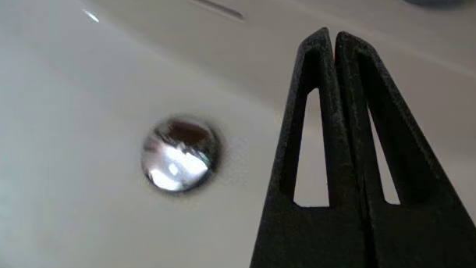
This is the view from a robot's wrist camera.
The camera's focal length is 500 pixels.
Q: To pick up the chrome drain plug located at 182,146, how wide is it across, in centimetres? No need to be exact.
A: Around 7 centimetres across.
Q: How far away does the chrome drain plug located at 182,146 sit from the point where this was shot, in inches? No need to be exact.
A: It's about 17 inches away.
